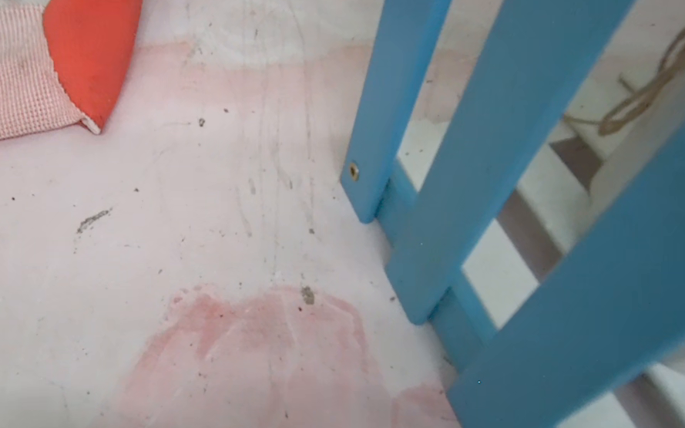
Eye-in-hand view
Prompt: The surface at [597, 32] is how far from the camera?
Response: Roughly 0.098 metres.

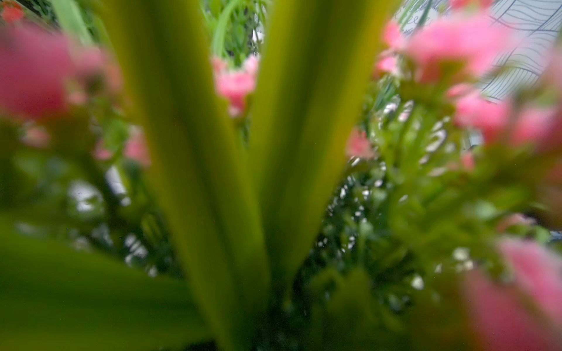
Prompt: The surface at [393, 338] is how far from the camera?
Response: Roughly 0.073 metres.

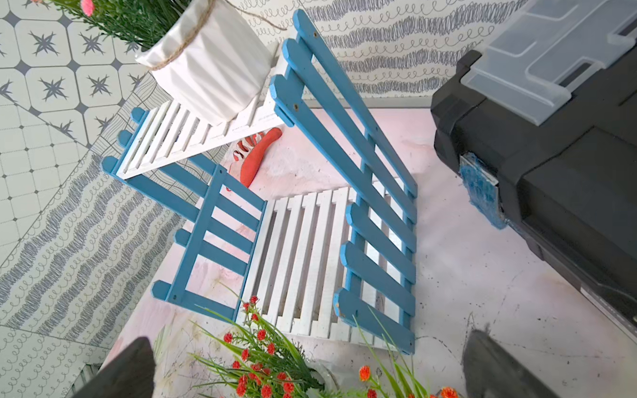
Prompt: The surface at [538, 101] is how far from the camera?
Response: Roughly 0.229 metres.

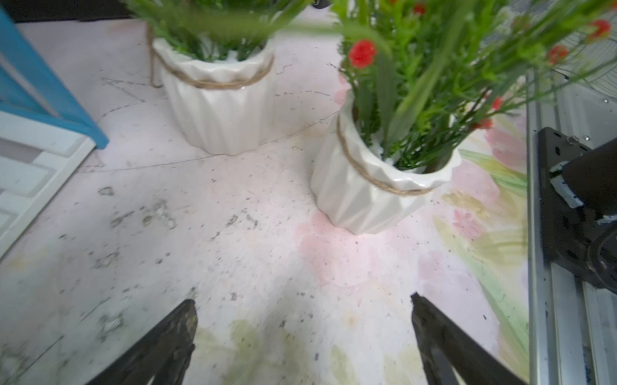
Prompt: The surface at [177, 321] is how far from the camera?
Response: Roughly 0.080 metres.

